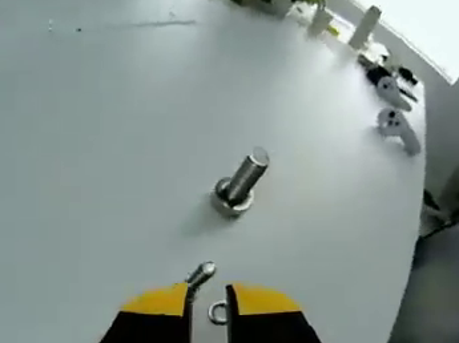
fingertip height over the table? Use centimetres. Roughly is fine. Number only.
8
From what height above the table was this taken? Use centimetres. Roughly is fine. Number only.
21
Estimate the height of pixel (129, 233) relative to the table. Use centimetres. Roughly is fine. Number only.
0
